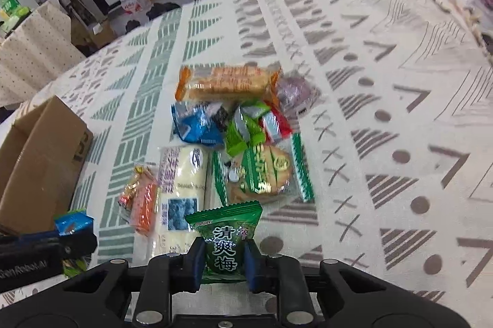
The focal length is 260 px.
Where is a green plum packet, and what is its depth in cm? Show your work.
Location: (224, 227)
Opposite edges: (222, 207), (237, 281)
Size in pixels = sqrt((237 - 222)**2 + (281 - 207)**2) = 76 px
True size ~ 4.3 cm
Depth = focal length * true size / size in pixels = 260 * 4.3 / 76 = 14.7 cm
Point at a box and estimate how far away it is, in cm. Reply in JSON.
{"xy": [32, 178], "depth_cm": 24.6}
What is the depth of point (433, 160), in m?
0.165
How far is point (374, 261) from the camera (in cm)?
15.6
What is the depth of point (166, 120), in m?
0.314
